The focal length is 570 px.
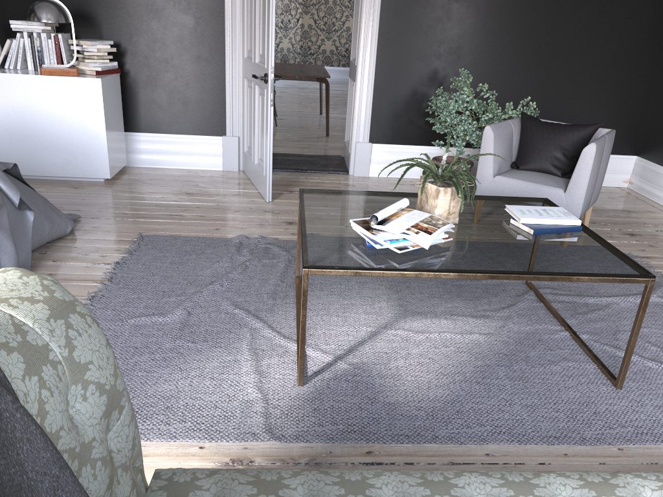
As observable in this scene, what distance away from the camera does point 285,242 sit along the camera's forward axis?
156 inches

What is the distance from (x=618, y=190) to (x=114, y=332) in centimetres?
517

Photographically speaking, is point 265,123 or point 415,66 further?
point 415,66

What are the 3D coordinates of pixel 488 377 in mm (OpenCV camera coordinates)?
(709, 532, 2593)

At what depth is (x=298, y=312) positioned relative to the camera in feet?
9.84

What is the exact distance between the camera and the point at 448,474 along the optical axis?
143 centimetres

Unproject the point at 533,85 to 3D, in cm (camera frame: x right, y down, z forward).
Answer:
(196, -170, 557)

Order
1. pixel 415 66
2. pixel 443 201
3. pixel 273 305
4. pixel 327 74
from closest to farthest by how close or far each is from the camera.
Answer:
pixel 443 201
pixel 273 305
pixel 415 66
pixel 327 74

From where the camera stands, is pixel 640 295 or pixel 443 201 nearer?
pixel 443 201

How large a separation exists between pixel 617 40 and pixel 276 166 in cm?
349

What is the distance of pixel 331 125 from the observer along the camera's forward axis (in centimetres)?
839

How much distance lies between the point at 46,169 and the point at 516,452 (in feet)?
14.6

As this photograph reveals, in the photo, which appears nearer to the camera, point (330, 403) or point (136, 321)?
point (330, 403)

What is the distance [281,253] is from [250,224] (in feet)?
2.01

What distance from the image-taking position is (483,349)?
2.82 metres

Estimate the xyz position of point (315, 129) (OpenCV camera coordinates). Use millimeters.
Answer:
(-221, -1827, 8010)

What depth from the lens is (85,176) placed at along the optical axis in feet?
16.3

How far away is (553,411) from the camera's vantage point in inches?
94.2

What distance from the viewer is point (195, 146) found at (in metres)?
5.57

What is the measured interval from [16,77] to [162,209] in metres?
1.64

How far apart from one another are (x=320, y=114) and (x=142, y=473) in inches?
327

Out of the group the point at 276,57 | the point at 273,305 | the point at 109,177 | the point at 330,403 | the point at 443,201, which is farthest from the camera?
the point at 276,57

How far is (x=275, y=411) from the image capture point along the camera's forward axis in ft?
7.48
